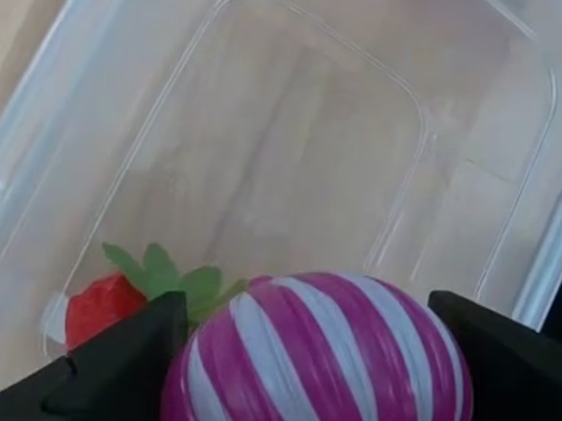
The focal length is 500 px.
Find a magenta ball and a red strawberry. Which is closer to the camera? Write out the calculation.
Magenta ball: pixel (316, 412), depth ≈ 6.8 cm
Red strawberry: pixel (93, 316), depth ≈ 12.8 cm
Compare the depths: 6.8 < 12.8
Closer: magenta ball
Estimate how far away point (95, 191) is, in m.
0.140
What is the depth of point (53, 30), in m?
0.134
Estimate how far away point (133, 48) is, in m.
0.140
